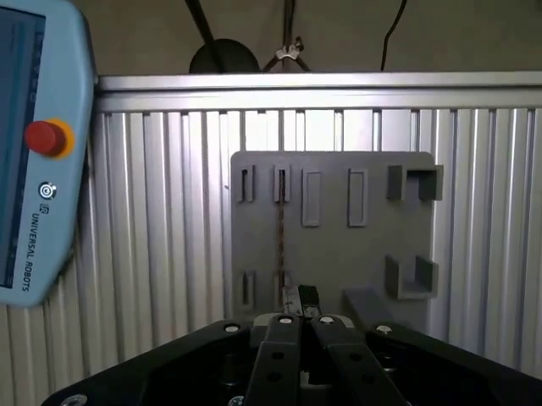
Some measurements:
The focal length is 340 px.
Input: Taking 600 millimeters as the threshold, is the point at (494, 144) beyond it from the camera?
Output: No.
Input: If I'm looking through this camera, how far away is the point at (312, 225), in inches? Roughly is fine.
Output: Around 13 inches.
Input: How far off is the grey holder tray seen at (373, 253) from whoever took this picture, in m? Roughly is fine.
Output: Around 0.35 meters.
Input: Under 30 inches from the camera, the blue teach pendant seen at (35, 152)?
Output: Yes.
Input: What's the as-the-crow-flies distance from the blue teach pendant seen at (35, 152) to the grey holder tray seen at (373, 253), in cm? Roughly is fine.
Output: Around 34 centimeters.
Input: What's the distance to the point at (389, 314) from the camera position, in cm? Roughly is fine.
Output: Around 28 centimeters.
